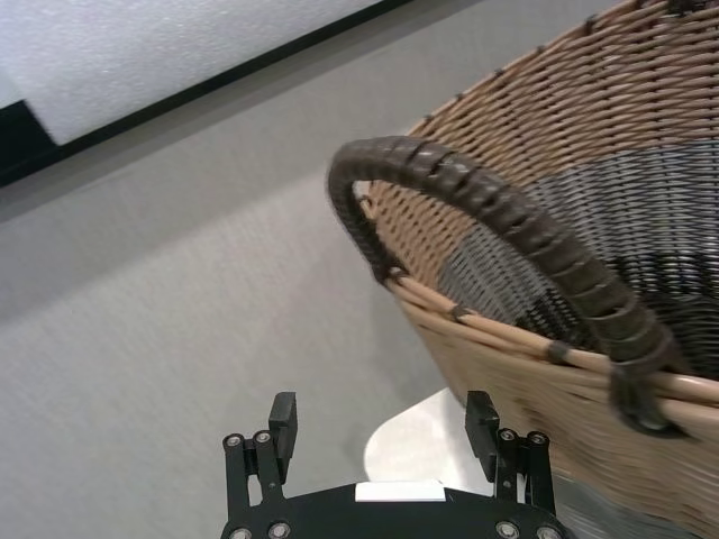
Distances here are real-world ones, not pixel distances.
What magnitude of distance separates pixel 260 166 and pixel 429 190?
0.396m

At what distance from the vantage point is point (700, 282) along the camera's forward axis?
0.449 meters

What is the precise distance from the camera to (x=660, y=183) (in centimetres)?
41.4

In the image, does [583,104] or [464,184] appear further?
[583,104]

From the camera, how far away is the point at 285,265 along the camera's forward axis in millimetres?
528

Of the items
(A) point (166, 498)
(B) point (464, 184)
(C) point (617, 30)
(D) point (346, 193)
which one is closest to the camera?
(B) point (464, 184)

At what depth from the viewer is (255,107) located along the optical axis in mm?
452

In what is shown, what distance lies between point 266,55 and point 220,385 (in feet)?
1.280

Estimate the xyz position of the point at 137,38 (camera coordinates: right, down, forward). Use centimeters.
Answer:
(-18.9, -20.5, 38.1)

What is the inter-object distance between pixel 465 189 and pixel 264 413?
1.825 feet

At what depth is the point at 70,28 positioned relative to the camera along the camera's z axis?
0.365 metres

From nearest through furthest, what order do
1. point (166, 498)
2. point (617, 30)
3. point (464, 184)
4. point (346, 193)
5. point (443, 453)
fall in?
point (464, 184), point (346, 193), point (617, 30), point (443, 453), point (166, 498)

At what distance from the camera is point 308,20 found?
0.416 metres

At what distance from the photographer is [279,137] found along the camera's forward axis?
47.0 cm

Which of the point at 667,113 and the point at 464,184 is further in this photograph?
the point at 667,113

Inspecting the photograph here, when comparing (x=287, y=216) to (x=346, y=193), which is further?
(x=287, y=216)

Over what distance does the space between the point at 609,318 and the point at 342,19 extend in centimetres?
41.2

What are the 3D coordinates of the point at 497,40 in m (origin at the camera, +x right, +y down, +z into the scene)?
(0.164, -0.269, 0.504)

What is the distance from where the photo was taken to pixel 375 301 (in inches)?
23.07

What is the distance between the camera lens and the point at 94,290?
47.2cm

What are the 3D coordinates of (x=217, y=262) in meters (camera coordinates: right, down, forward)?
(-0.156, -0.013, 0.501)

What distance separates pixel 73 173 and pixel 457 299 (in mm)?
390

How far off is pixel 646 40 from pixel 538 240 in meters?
0.373
